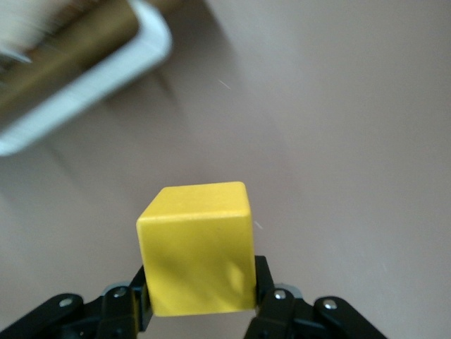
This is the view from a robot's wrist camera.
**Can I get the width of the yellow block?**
About 0.049 m.

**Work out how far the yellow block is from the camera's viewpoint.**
About 0.119 m.

